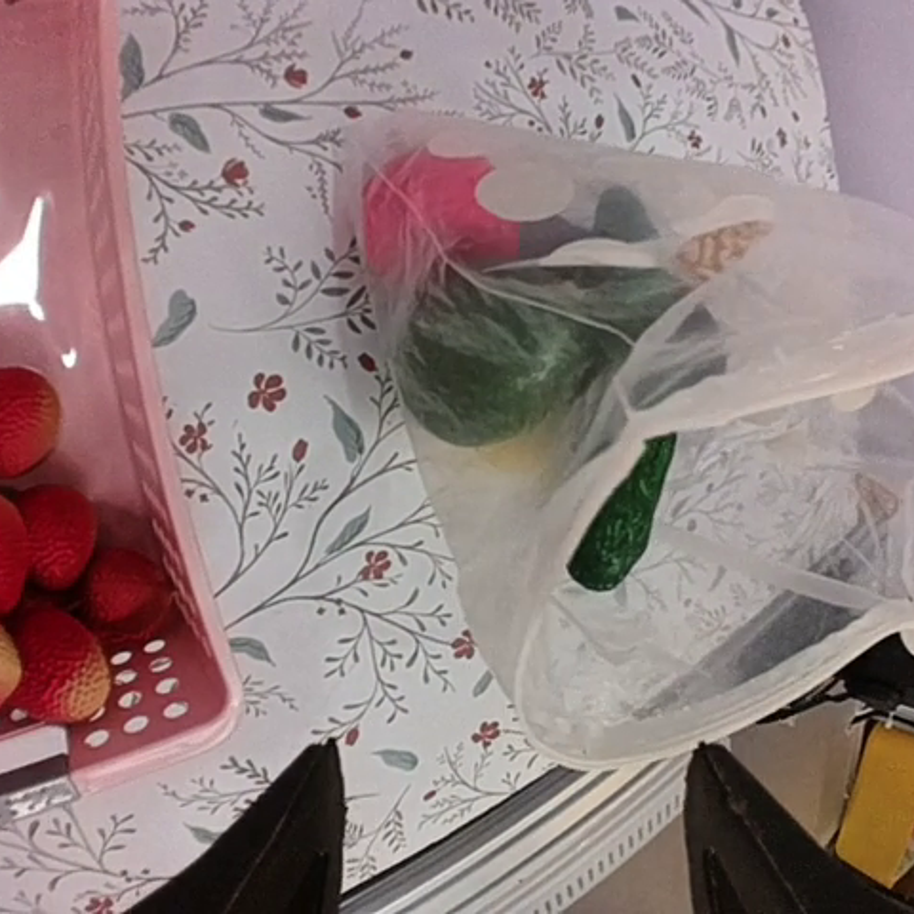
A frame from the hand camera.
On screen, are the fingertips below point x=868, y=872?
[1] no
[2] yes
1
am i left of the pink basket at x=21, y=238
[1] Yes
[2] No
2
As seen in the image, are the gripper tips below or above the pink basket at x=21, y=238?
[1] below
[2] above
1
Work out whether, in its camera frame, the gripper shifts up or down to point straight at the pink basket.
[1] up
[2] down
1
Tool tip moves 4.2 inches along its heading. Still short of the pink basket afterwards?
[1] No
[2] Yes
2
